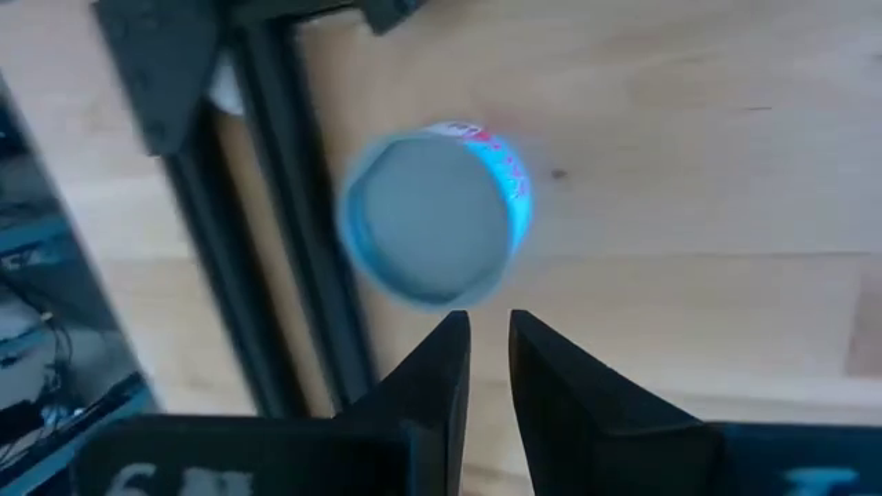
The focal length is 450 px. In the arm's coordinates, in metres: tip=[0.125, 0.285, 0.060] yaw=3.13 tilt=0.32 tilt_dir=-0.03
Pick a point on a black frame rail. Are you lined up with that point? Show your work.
Black frame rail: pixel (320, 277)
Going straight down, the gripper lands at: (529, 242)
Error right in the image: about -0.089 m
Error up in the image: about -0.021 m
Image right, in the arm's axes = (cos(yaw), sin(yaw)) = (cos(3.13), sin(3.13)) = (-1.000, 0.012)
Image up, in the arm's axes = (-sin(yaw), cos(yaw)) = (-0.012, -1.000)
Move = error right * image right + error up * image up = -0.089 * (-1.000, 0.012) + (-0.021) * (-0.012, -1.000) = (0.089, 0.020) m
Target = tip + move = (0.125, 0.285) + (0.089, 0.020) = (0.214, 0.305) m
Length of the move = sqrt(0.089^2 + 0.020^2) = 0.091 m
Lined up (within 0.02 m)? 0.091 >= 0.02, so no
